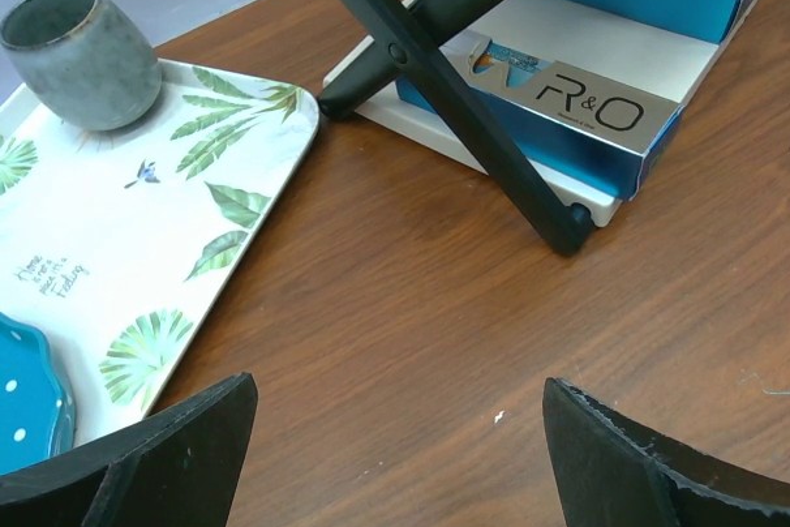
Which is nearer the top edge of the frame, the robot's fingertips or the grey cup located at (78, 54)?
The grey cup located at (78, 54) is closer to the top edge than the robot's fingertips.

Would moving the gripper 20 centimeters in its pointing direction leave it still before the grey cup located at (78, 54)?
Yes.

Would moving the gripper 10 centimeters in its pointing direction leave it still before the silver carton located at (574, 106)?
Yes.

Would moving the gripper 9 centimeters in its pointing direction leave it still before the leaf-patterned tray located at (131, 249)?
Yes.

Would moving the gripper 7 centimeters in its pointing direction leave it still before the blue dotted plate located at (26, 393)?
Yes.

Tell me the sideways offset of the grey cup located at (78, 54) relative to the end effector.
The off-center distance of the grey cup located at (78, 54) from the gripper centerline is 9.6 inches to the left.

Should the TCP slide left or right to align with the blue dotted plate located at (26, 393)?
The blue dotted plate located at (26, 393) lies to the gripper's left.

